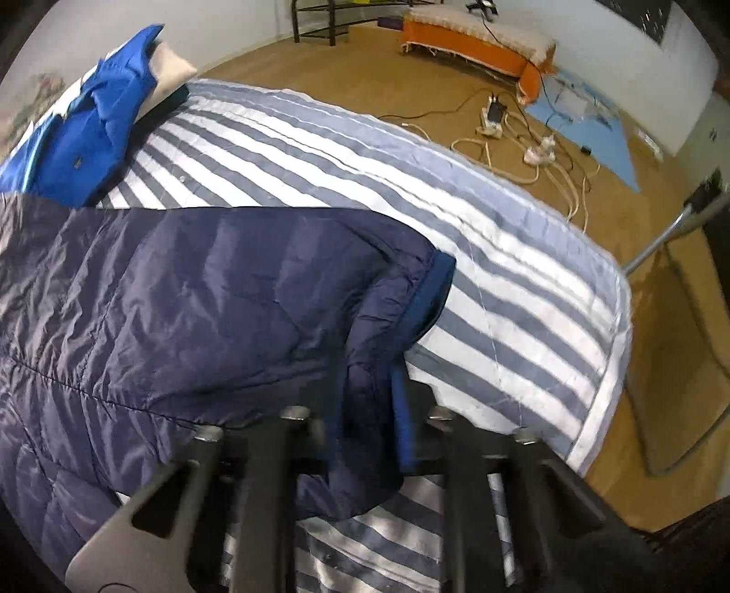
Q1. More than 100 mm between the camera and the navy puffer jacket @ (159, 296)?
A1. Yes.

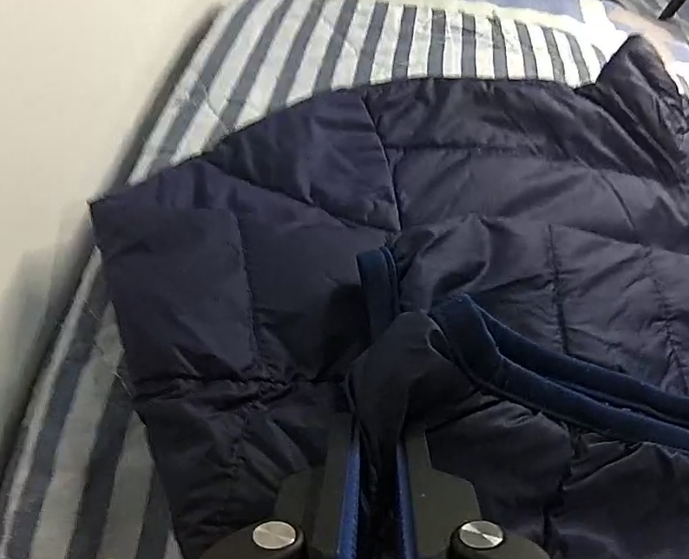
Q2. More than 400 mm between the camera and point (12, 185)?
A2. No.

